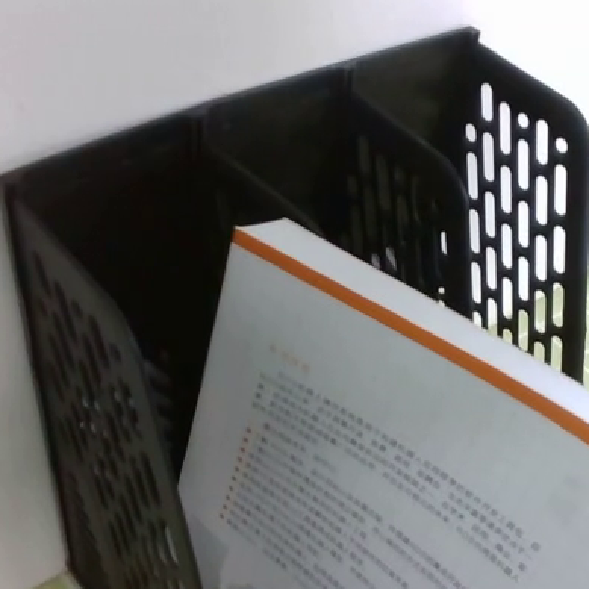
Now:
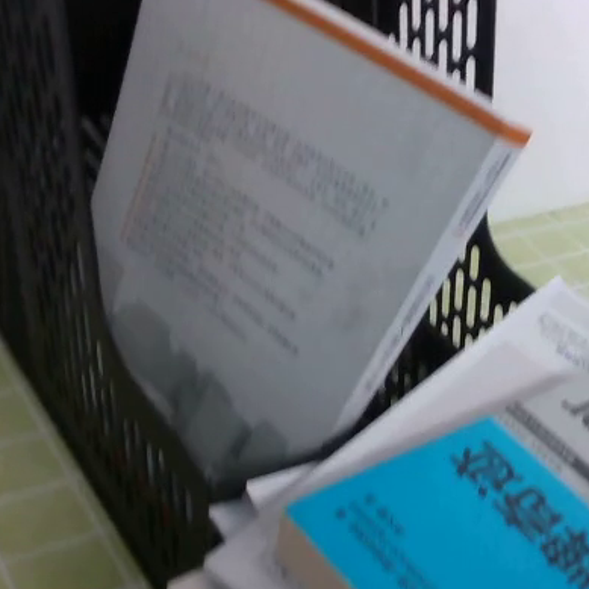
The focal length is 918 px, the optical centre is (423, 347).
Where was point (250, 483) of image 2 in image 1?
out of view
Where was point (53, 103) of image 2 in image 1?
[148, 458]
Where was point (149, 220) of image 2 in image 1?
[248, 505]
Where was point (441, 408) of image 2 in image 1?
out of view
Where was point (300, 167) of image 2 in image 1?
[429, 489]
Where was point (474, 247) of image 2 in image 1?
hidden
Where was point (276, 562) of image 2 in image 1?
out of view
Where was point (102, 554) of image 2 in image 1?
out of view
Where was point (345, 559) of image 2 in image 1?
out of view
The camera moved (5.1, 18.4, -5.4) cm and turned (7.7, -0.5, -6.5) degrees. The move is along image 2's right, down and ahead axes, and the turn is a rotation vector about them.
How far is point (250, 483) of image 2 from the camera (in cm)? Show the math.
Same point in image 1: out of view, so can't triangulate
Depth by eye ≈ 36.6 cm
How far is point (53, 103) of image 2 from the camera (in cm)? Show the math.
Same point in image 1: (148, 458)
Lens distortion: small
Corrected for the turn = (148, 458) rotated by (-7.7, 0.5, 6.5) degrees = (132, 553)
Shift in y = 553 - 103 = 450 px
Pixels from centre = 553 - 347 = 206 px
Depth = (focal length × move down - pixels from centre × move ahead) / shift = (918 × 18.4 - 206 × (-5.4)) / 450 = (16891.2 - (-1112.4)) / 450 = 18003.6 / 450 = 40.0 cm
